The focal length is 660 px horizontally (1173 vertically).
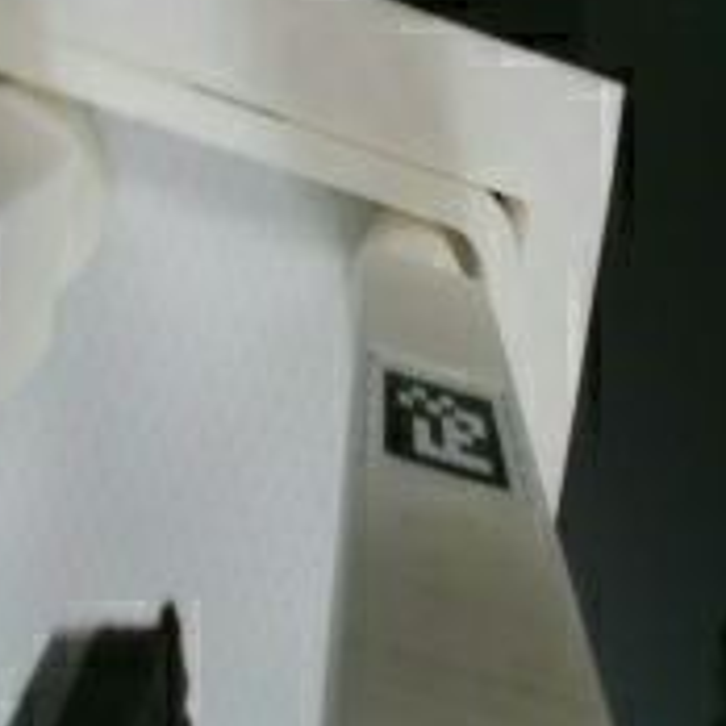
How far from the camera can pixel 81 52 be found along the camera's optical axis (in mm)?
160

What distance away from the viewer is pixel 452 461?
102mm

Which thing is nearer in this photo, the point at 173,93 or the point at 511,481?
the point at 511,481

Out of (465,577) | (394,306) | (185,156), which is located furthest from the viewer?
(185,156)

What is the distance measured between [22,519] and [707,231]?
0.22 m

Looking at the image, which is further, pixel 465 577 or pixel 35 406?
pixel 35 406

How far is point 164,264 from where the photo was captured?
0.641 feet

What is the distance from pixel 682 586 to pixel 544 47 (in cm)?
11.5

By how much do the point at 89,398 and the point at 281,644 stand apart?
2.86 inches

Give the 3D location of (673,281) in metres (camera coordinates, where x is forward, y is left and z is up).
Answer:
(0.202, -0.098, 0.014)

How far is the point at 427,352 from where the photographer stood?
0.421ft

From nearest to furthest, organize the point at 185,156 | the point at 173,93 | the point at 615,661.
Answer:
the point at 173,93, the point at 185,156, the point at 615,661

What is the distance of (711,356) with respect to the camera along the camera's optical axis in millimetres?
206

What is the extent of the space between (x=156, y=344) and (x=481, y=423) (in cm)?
11.9

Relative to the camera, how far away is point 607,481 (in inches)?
8.41

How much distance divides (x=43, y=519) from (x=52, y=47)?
88 millimetres

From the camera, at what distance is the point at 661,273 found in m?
0.20

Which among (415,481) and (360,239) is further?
(360,239)

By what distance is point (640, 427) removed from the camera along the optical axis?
0.690 ft

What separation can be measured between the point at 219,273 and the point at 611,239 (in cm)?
11.9

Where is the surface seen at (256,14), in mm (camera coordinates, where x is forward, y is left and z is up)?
(157, 25, 47)

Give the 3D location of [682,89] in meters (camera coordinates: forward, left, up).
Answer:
(0.191, -0.096, 0.046)

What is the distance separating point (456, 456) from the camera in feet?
0.34
